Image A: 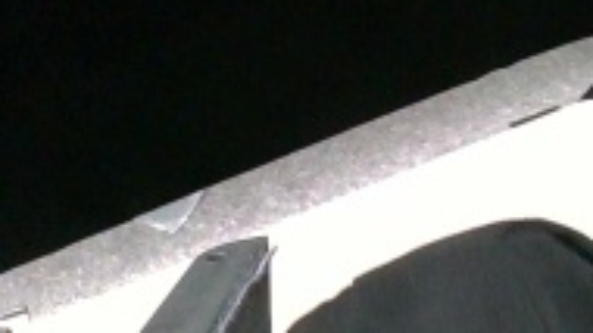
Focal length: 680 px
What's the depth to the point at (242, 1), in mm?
1096 mm
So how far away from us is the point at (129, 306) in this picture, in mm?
496 mm
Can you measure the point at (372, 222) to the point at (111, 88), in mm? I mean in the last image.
718 mm
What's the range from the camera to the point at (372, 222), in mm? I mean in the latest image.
507 mm
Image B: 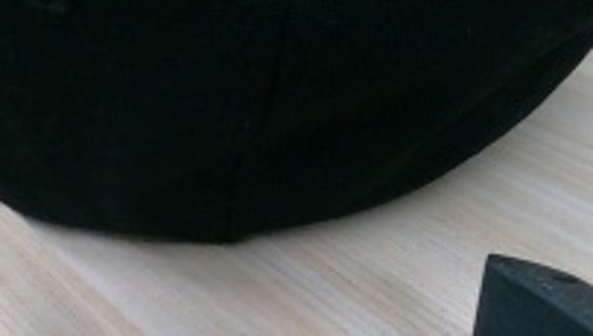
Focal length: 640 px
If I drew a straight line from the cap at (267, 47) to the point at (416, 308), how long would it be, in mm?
71 mm
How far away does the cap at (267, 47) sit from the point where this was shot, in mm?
105 mm
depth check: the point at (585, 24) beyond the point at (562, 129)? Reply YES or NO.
NO
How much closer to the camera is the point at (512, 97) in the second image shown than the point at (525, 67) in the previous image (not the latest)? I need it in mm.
1439 mm
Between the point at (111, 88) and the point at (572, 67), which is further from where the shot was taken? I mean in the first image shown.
the point at (572, 67)
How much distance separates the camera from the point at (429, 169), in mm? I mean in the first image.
535 mm
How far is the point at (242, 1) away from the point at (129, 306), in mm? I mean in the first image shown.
698 mm
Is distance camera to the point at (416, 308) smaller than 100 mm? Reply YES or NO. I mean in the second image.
NO
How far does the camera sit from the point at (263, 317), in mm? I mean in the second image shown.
139 mm
